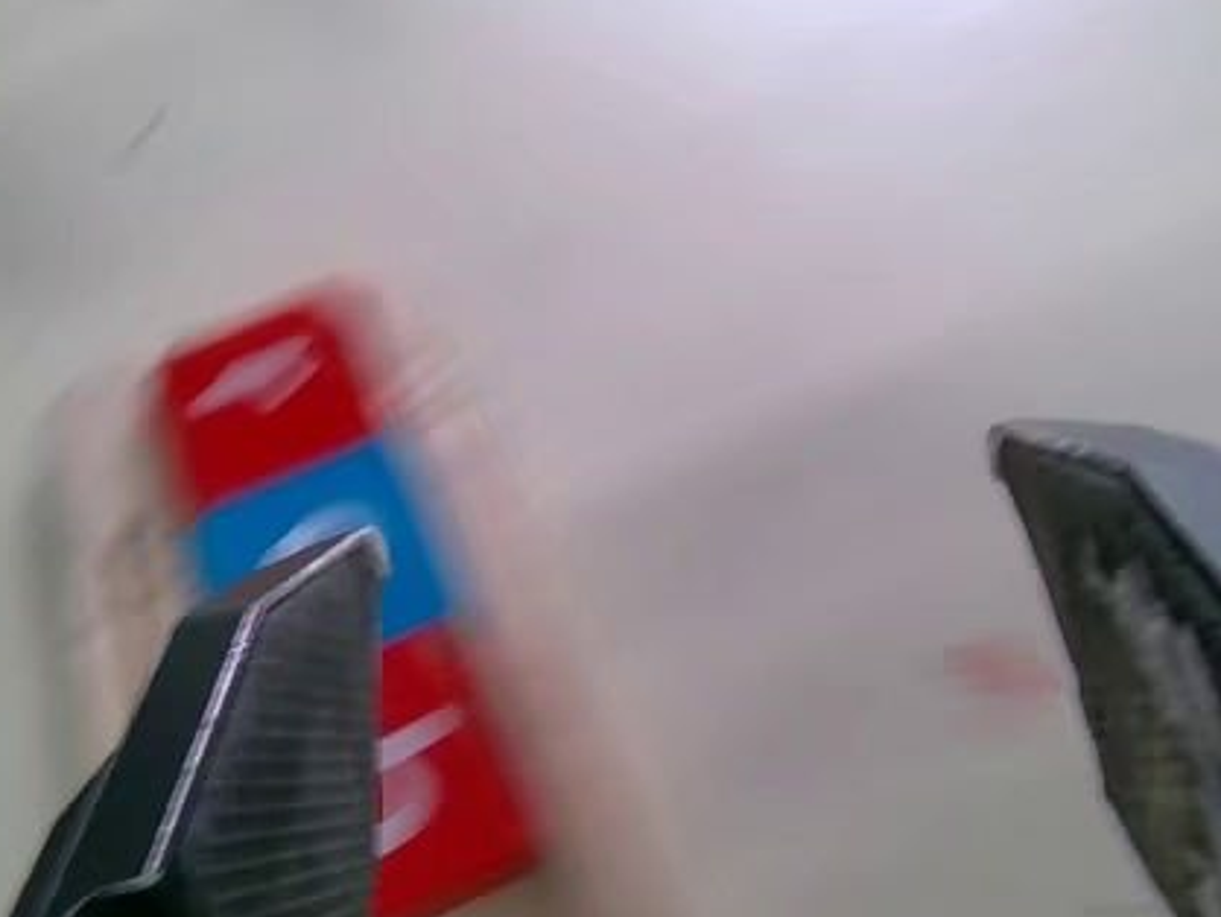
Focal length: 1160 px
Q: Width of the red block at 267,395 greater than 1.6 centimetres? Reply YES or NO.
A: YES
